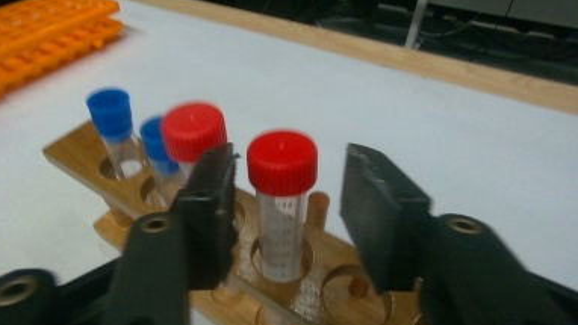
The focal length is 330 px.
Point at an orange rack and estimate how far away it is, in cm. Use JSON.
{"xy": [6, 44], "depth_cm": 35.0}
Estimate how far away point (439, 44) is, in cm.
169.4
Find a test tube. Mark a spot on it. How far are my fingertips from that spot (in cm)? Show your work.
Where the fingertips would meet: pixel (282, 173), depth: about 11.2 cm
Test tube: pixel (109, 100), depth: about 13.3 cm
Forward = object depth - fingertip depth = 13.3 - 11.2 = 2.1 cm
Right of the fingertips: about -6.8 cm
Down from the fingertips: about -2.8 cm
Distance = sqrt(forward^2 + right^2 + down^2) = sqrt(2.1^2 + (-6.8)^2 + (-2.8)^2) = 7.6 cm
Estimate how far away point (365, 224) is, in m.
0.082
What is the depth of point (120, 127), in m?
0.133
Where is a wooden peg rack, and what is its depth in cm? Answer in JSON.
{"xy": [329, 303], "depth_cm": 11.0}
